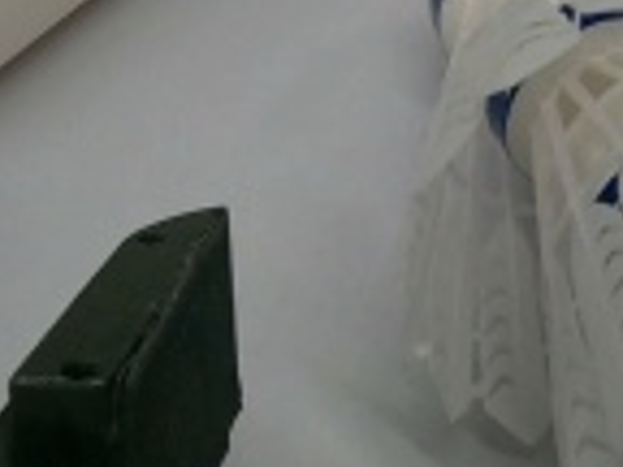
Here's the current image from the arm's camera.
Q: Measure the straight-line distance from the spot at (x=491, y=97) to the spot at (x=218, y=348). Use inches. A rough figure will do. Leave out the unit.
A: 2
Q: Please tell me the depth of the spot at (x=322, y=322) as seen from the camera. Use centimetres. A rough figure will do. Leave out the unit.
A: 13
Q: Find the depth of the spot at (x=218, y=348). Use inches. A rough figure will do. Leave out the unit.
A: 4
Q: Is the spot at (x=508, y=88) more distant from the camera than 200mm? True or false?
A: False.
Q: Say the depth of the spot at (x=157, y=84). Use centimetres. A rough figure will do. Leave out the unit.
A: 17
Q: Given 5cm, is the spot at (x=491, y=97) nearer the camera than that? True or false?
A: False.
